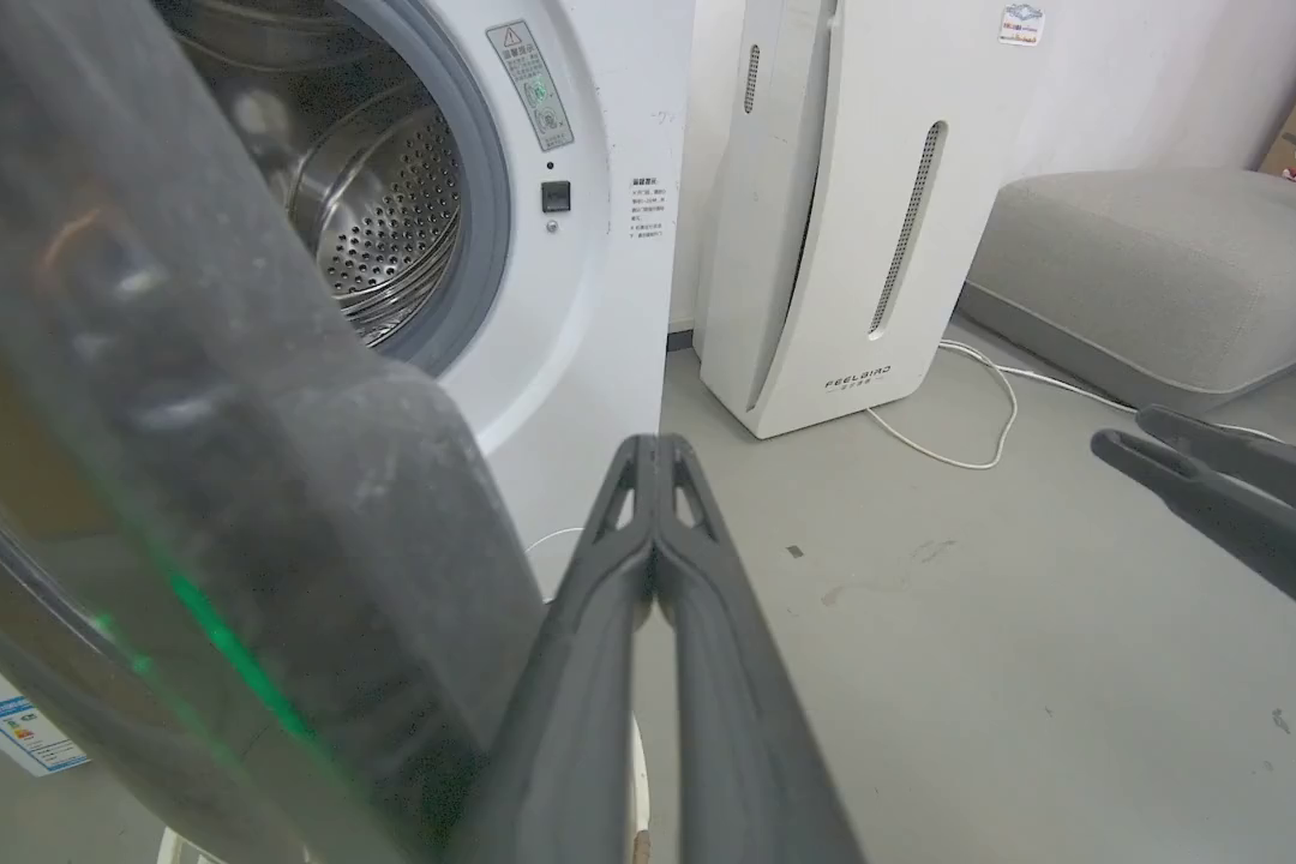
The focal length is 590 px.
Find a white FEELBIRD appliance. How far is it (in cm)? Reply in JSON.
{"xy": [888, 82], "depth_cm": 65.1}
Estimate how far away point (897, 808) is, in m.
0.55
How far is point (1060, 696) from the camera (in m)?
0.65
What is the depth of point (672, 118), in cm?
42.1
